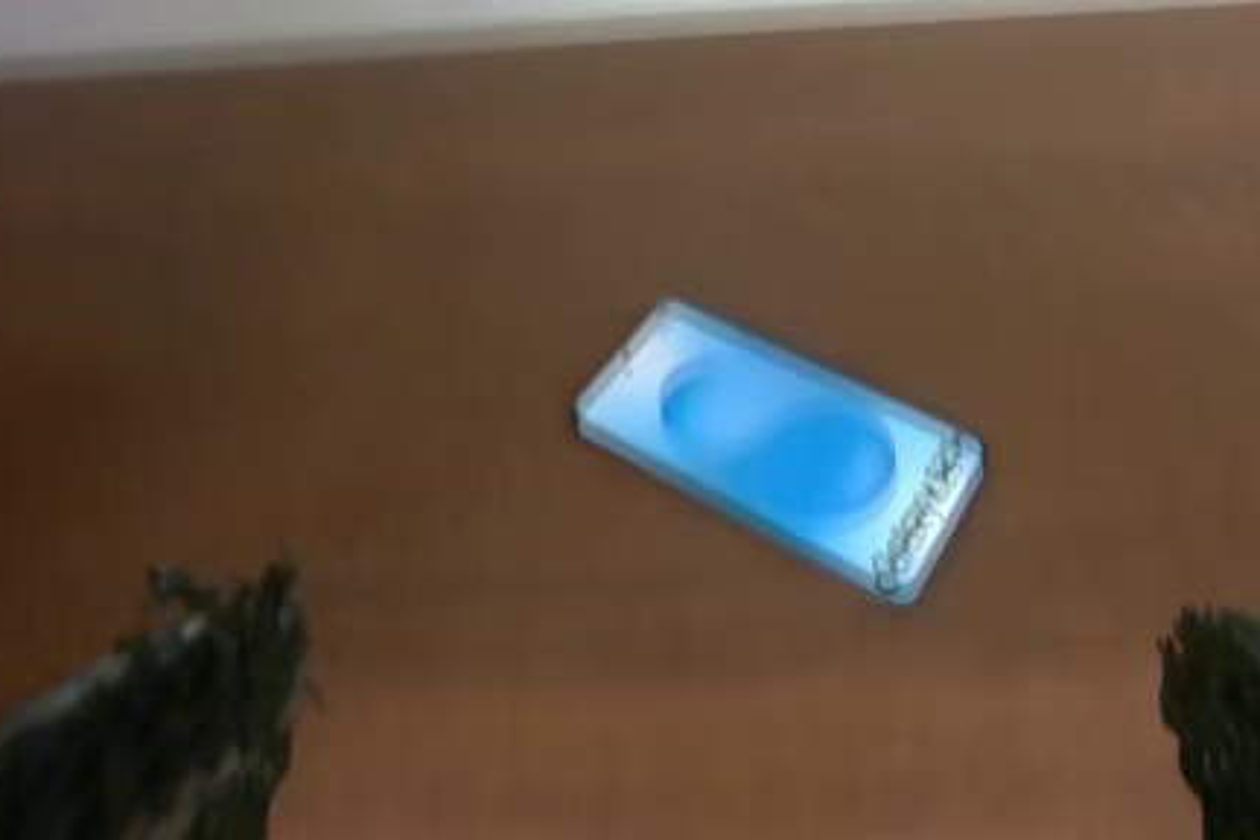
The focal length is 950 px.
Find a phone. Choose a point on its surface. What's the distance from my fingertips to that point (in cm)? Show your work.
Where the fingertips would meet: pixel (742, 652), depth: about 9.5 cm
Phone: pixel (786, 444), depth: about 38.1 cm
Ahead = object depth - fingertip depth = 38.1 - 9.5 = 28.6 cm
Right of the fingertips: about 1.5 cm
Down from the fingertips: about 1.8 cm
Distance = sqrt(ahead^2 + right^2 + down^2) = sqrt(28.6^2 + 1.5^2 + 1.8^2) = 28.7 cm
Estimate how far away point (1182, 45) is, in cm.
56.5
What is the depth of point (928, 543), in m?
0.35
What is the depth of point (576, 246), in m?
0.48
